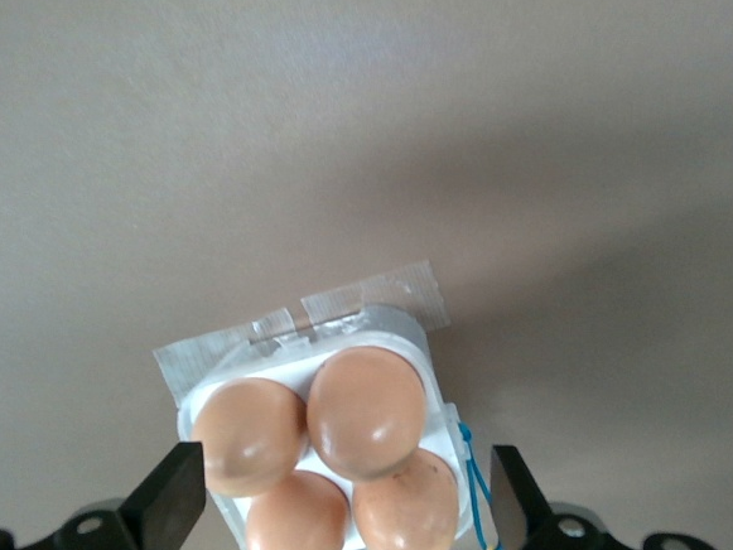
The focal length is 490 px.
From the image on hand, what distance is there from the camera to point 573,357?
0.677 feet

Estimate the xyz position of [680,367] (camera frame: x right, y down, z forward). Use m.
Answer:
(0.135, 0.040, 0.203)

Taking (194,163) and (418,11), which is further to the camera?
(194,163)

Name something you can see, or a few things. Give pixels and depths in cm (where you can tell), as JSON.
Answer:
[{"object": "box", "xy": [399, 323], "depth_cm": 19.7}, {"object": "blue cord", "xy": [478, 498]}]

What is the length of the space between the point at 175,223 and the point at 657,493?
250 mm

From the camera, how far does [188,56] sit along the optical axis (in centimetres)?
18.4

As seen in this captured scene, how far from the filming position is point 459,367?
0.212m

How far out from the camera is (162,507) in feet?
0.403

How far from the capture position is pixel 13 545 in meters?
0.107

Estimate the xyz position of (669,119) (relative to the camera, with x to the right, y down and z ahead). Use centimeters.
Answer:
(11.2, -5.8, 17.5)

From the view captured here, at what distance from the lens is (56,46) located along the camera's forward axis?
18.7 centimetres

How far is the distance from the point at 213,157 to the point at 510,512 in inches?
6.36

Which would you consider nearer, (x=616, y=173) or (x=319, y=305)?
(x=616, y=173)

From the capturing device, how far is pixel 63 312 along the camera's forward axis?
0.221 meters

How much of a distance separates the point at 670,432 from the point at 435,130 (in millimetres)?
170

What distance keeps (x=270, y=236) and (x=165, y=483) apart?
104 millimetres

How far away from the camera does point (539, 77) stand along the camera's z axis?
175 millimetres
